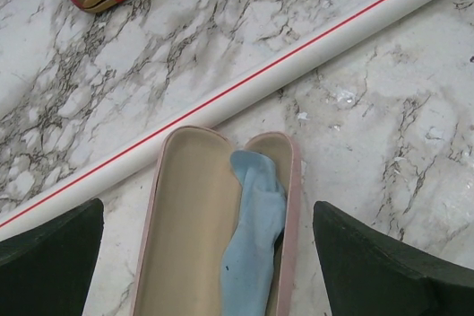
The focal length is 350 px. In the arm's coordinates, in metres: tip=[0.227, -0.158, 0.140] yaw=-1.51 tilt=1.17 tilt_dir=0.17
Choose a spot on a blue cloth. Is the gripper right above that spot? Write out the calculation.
Blue cloth: pixel (247, 268)
Going straight down, the gripper lands at: (249, 231)
Error right in the picture ~ -0.003 m
Error up in the picture ~ -0.025 m
Picture right, in the arm's axes = (cos(yaw), sin(yaw)) = (cos(-1.51), sin(-1.51)) = (0.061, -0.998)
Picture up, in the arm's axes = (-sin(yaw), cos(yaw)) = (0.998, 0.061)
Move = error right * picture right + error up * picture up = -0.003 * (0.061, -0.998) + (-0.025) * (0.998, 0.061) = (-0.025, 0.001) m
Target = tip + move = (0.227, -0.158) + (-0.025, 0.001) = (0.202, -0.157) m
Distance to move = sqrt((-0.025)**2 + 0.001**2) = 0.025 m
Lined up (within 0.02 m)? 0.025 >= 0.02, so no
